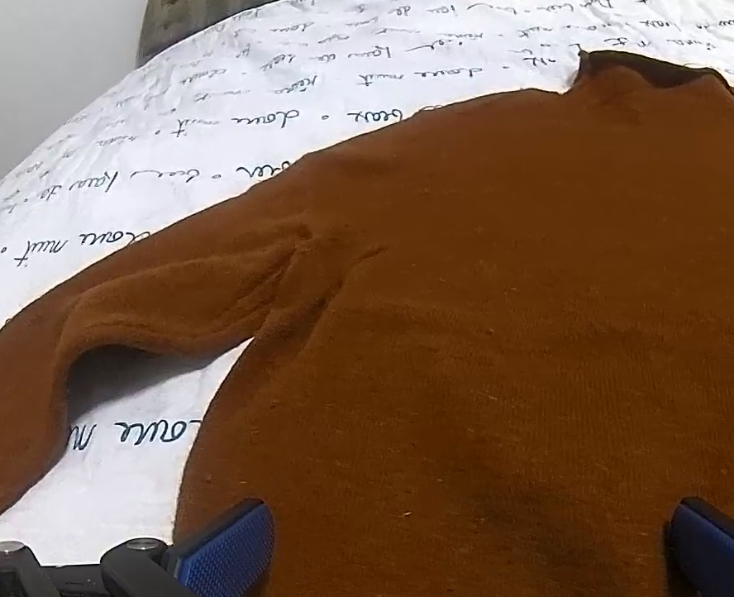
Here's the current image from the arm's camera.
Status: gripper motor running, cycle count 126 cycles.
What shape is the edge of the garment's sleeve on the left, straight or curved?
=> The sleeve's edge is curved, bending downward toward the left.
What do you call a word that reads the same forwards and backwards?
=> It's called a palindrome.
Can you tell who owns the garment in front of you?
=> No, I can't tell who owns it from this photo.
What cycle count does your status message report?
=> The status message reports 126 cycles.
distance camera the brown knit sweater located at (564, 301)
Use cm.
=> 22.0
Distance, the spot at (145, 481) to the brown knit sweater located at (564, 301)? Use cm.
=> 16.3
The spot at (325, 555) or the spot at (145, 481): which one is nearer the camera?
=> spot at (325, 555)
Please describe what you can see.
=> A brown long-sleeved garment is spread out on a white fabric surface printed with dark cursive writing. Two blue gripper fingers show at the bottom of the view, and there's a pale wall at the upper left.
How far into the scene is the spot at (393, 567), counting from the camera? Use cm.
=> 15.0
